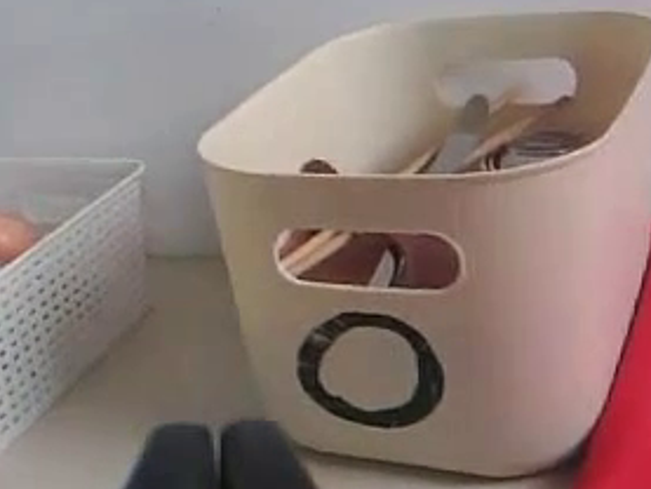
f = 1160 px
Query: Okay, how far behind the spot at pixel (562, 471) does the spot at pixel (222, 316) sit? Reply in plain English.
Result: In this image, the spot at pixel (222, 316) is behind the spot at pixel (562, 471) by roughly 174 mm.
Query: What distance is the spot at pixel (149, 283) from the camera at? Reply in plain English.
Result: From where the picture was taken, the spot at pixel (149, 283) is about 733 mm away.
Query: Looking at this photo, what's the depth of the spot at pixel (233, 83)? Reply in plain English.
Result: From the lens, the spot at pixel (233, 83) is about 712 mm away.
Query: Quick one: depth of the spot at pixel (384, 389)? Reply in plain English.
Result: From where the picture was taken, the spot at pixel (384, 389) is about 494 mm away.
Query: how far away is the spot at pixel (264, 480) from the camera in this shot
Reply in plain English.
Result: The scene depth at the spot at pixel (264, 480) is 102 mm.
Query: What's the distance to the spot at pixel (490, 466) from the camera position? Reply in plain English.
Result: Looking through the camera, the spot at pixel (490, 466) is about 497 mm away.
